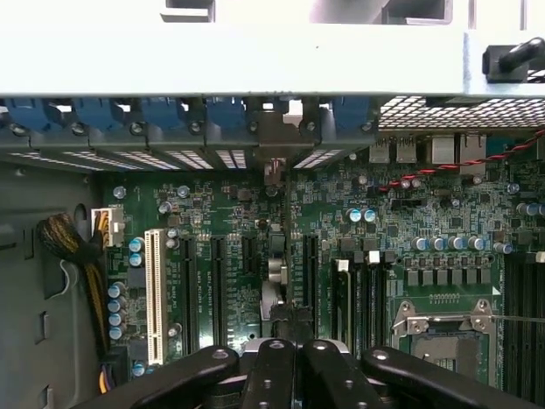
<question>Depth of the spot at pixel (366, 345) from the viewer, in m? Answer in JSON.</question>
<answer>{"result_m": 0.234}</answer>
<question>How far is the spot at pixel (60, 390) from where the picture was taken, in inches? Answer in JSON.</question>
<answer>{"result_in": 7.2}</answer>
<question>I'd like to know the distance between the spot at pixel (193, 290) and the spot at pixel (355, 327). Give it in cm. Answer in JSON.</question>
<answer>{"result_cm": 11.2}</answer>
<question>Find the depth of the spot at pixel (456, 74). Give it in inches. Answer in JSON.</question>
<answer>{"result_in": 3.3}</answer>
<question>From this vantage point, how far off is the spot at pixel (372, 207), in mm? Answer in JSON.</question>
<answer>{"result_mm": 235}</answer>
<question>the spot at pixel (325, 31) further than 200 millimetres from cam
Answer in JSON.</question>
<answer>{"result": false}</answer>
